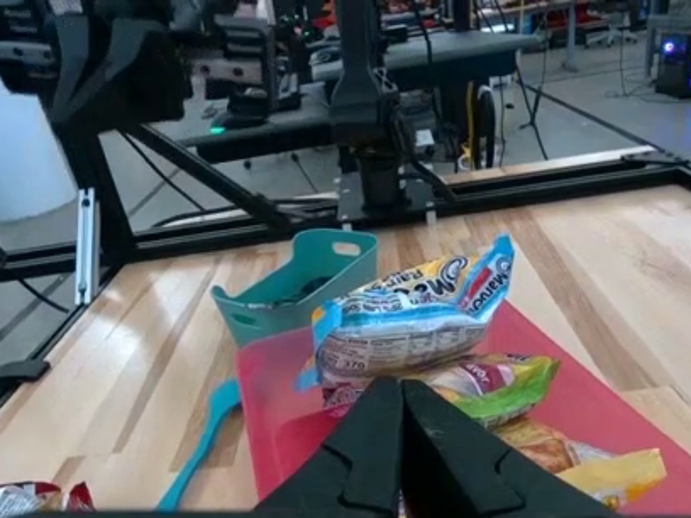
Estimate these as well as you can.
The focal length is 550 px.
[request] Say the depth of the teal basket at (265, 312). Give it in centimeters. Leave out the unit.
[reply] 44.2
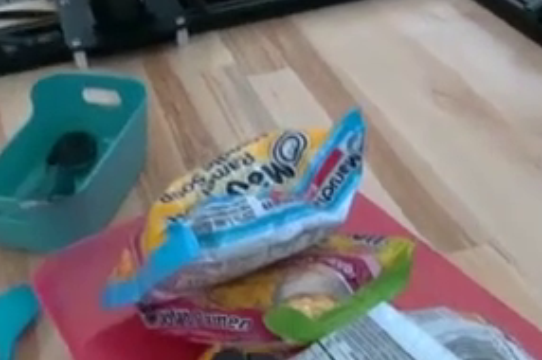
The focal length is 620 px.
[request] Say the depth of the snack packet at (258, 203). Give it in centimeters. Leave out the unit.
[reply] 28.2
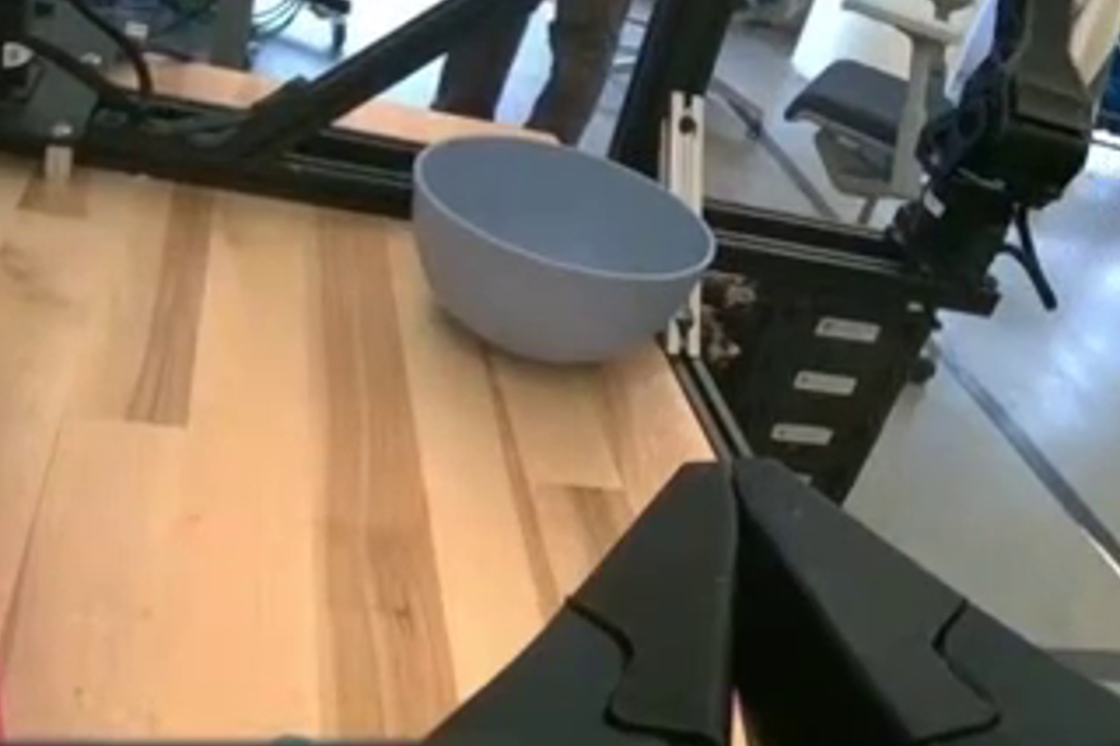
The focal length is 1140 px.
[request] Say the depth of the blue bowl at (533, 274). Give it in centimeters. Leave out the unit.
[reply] 49.2
